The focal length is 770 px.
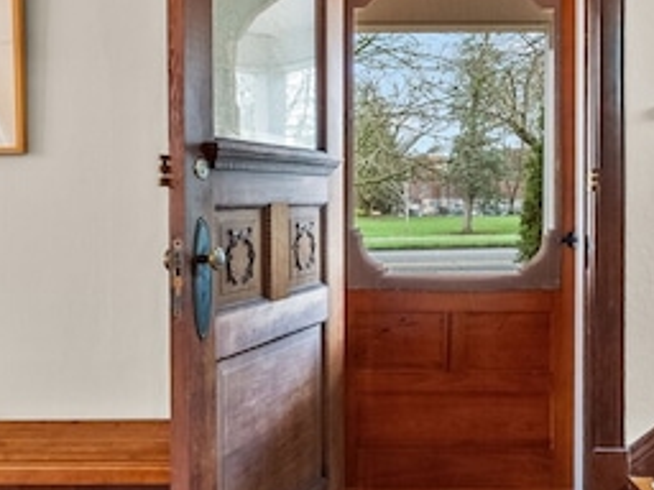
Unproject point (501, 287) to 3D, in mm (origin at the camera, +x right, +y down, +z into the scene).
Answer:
(634, 148, 2746)

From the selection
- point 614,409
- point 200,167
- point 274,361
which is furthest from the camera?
point 614,409

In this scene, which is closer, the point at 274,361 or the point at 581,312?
the point at 274,361

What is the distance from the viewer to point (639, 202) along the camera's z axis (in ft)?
8.43

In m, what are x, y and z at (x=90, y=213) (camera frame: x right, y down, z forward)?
(-0.81, -0.11, 2.66)

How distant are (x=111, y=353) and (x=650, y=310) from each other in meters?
1.86

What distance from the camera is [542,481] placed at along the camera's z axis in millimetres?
2771

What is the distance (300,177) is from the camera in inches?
90.4

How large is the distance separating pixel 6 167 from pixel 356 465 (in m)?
1.61

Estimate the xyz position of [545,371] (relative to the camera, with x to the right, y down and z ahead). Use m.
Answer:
(0.79, 0.45, 2.77)

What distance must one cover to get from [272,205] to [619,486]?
5.08 ft

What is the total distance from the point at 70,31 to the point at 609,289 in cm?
203

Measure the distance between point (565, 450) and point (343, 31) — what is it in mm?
1682

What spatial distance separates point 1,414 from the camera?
8.92 feet

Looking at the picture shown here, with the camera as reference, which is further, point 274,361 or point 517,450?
point 517,450

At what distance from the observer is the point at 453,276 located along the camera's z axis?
9.01 feet

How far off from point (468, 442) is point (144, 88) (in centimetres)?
170

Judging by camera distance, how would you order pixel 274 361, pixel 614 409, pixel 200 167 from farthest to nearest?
pixel 614 409
pixel 274 361
pixel 200 167

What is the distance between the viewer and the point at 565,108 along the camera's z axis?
268 centimetres

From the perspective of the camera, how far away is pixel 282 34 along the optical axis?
2301 millimetres

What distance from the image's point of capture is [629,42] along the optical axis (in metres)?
2.53

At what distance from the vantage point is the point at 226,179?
1919mm

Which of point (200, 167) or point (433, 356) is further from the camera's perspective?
point (433, 356)
